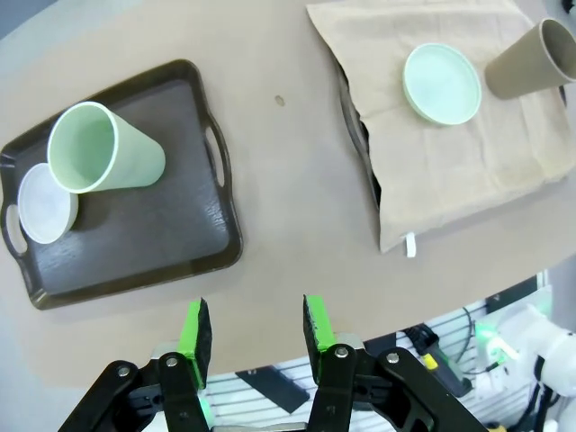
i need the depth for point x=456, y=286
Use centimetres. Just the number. 44
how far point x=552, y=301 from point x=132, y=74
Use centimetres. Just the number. 97
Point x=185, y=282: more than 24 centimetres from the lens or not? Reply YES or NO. YES.
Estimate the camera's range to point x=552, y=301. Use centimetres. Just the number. 57
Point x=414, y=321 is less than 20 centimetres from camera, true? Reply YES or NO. NO.
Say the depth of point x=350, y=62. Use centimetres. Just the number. 39
